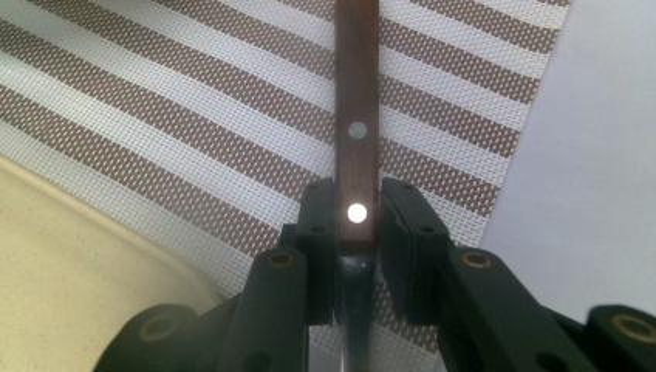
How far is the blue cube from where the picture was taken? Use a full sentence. I don't see a blue cube.
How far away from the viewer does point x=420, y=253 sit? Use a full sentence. Point x=420, y=253 sits 7.0 centimetres from the camera.
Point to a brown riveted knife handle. x=356, y=93
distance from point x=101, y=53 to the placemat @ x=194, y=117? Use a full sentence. The vector from point x=101, y=53 to the placemat @ x=194, y=117 has a length of 4.7 centimetres.
